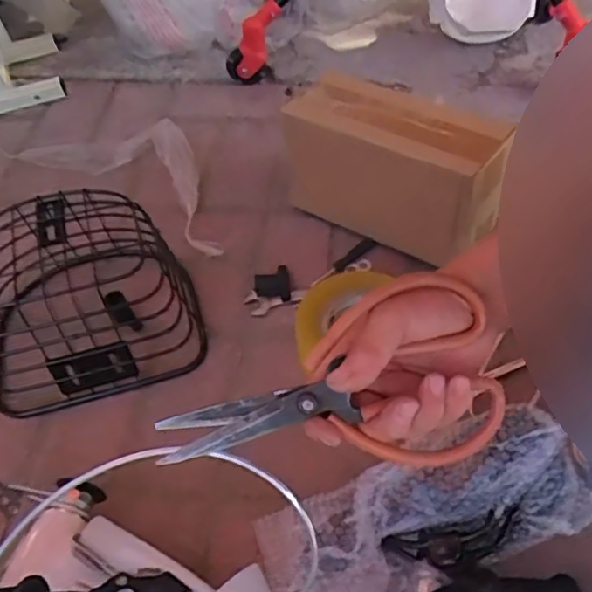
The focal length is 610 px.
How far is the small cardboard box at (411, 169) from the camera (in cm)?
75.8
